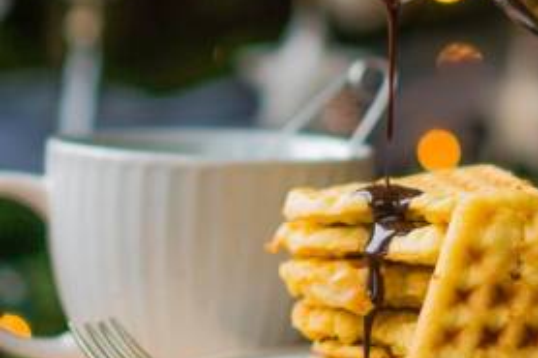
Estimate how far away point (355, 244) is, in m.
0.749
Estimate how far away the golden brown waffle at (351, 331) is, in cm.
74.6
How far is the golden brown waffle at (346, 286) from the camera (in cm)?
74.4
